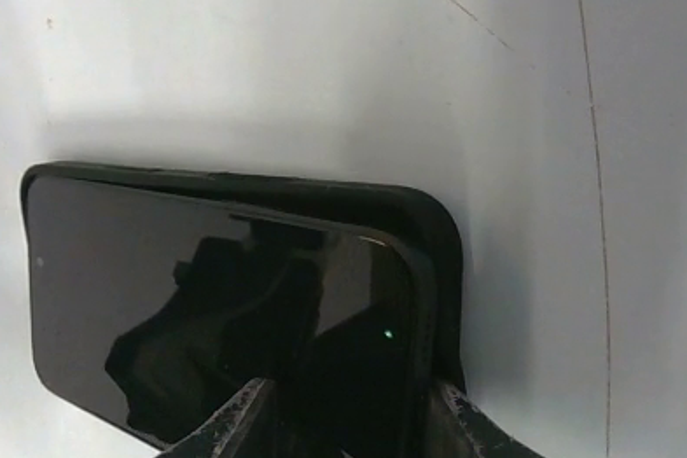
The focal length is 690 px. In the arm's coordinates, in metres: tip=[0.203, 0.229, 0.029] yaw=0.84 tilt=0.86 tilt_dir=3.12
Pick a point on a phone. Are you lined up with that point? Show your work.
Phone: at (170, 301)
Where the gripper would land if lowered vertically: (342, 384)
Error right in the image ≈ -0.055 m
Error up in the image ≈ 0.010 m
Image right, in the arm's axes = (cos(yaw), sin(yaw)) = (cos(0.84), sin(0.84)) = (0.667, 0.745)
Image up, in the arm's axes = (-sin(yaw), cos(yaw)) = (-0.745, 0.667)
Move = error right × image right + error up × image up = -0.055 × (0.667, 0.745) + 0.010 × (-0.745, 0.667) = (-0.044, -0.034) m
Goal = tip + move = (0.203, 0.229) + (-0.044, -0.034) = (0.159, 0.195) m
Length of the move = √((-0.044)² + (-0.034)²) = 0.056 m
Lined up (within 0.02 m)? 0.056 ≥ 0.02, so no
